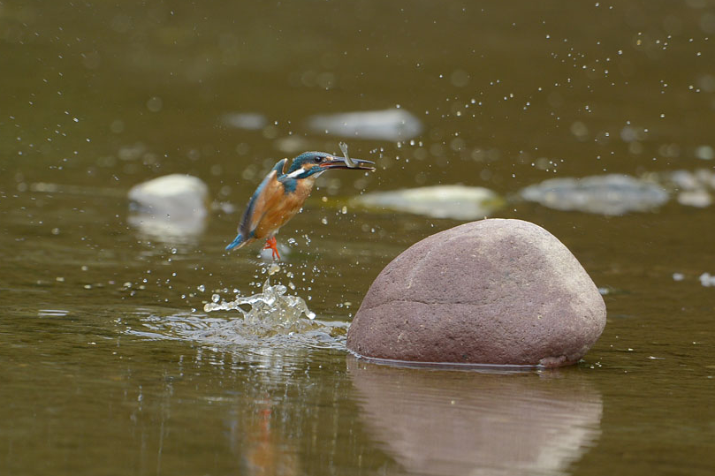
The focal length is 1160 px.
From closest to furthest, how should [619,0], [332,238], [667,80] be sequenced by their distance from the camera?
1. [332,238]
2. [667,80]
3. [619,0]

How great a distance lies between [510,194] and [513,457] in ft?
26.7

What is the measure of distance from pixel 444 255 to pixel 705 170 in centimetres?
882

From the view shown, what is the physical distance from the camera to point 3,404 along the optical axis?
5.08 m

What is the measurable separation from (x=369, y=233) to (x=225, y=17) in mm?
12277

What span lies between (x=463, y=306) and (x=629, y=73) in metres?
14.5

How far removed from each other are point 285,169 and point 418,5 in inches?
662

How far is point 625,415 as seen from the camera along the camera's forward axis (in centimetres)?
539

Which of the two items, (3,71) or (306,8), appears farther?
(306,8)

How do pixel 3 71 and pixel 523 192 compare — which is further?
pixel 3 71

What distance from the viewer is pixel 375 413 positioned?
5.26m

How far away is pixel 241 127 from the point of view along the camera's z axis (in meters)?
15.9

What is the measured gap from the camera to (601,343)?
23.0 ft

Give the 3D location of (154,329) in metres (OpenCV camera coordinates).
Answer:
(-1.20, 0.54, 6.83)

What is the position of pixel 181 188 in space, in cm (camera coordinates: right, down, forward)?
(-172, -48, 1128)

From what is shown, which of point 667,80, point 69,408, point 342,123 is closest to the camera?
point 69,408

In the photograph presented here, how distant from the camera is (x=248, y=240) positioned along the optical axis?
6340 millimetres

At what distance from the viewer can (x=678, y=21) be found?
897 inches

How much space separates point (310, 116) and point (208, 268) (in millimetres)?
7893

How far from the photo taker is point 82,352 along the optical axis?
615 cm

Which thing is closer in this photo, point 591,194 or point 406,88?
point 591,194

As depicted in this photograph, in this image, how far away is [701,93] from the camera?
19011 mm

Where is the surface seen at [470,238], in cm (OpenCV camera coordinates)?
(64, 0, 651)
